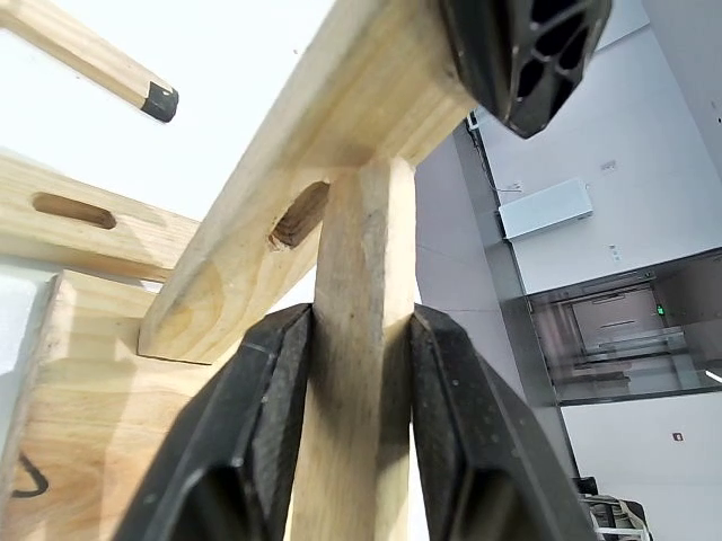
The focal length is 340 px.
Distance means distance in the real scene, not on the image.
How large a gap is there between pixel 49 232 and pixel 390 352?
152 mm

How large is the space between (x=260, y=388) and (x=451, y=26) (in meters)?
0.079

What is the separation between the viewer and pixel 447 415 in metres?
0.061

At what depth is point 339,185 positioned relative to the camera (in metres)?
0.099

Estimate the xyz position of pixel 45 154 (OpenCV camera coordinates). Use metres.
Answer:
(-0.145, -0.063, 0.157)

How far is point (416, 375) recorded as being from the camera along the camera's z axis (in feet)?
0.256

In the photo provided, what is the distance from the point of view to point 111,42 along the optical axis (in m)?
0.194

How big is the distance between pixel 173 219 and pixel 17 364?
9.0cm

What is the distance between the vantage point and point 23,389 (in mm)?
128

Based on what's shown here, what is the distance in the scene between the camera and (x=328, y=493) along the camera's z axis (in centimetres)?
8.6

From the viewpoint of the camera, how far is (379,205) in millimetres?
88

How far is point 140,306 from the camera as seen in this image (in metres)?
0.161

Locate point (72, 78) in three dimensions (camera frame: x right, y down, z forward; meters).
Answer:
(-0.149, -0.111, 0.175)

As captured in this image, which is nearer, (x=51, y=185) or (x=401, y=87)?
(x=401, y=87)

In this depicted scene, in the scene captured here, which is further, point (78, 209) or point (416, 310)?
point (78, 209)

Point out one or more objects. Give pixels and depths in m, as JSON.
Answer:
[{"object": "slotted leg", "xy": [340, 147], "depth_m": 0.089}, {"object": "wooden crossbar", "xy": [351, 249], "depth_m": 0.091}]

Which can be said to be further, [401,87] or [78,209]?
[78,209]

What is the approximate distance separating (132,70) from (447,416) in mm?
242
